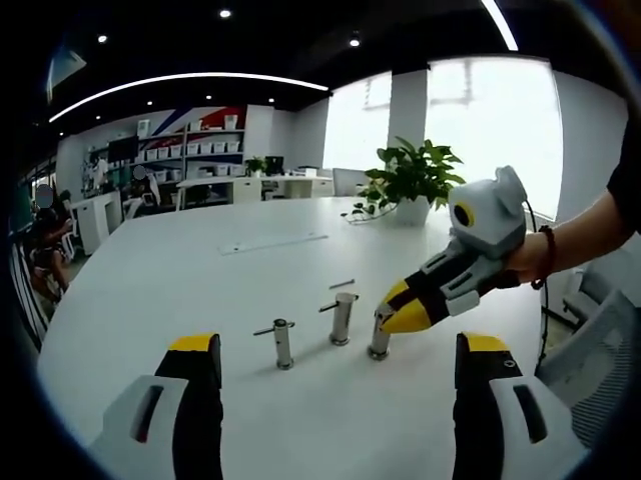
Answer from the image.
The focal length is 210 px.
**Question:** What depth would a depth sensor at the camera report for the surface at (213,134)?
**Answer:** Approximately 4.06 meters

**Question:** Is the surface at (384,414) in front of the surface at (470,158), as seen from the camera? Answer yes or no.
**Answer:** Yes

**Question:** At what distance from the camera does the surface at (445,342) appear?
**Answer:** Approximately 0.23 meters

